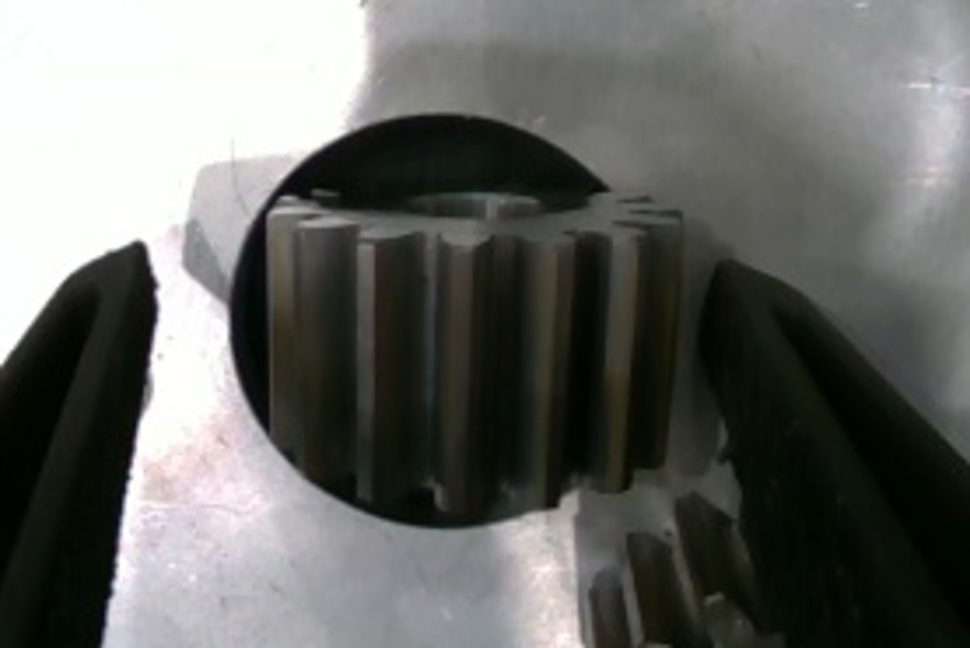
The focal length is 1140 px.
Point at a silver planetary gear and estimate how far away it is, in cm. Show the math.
Pixel: (477, 309)
Edge pixels: (271, 355), (674, 355)
Size in the image = 674 − 271 = 403 px
Real size ≈ 4.1 cm
Depth = focal length × real size ÷ size in the image = 1140 × 4.1 ÷ 403 = 11.6 cm
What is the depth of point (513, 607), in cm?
13.7
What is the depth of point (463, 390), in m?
0.110
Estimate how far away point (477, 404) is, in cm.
11.1
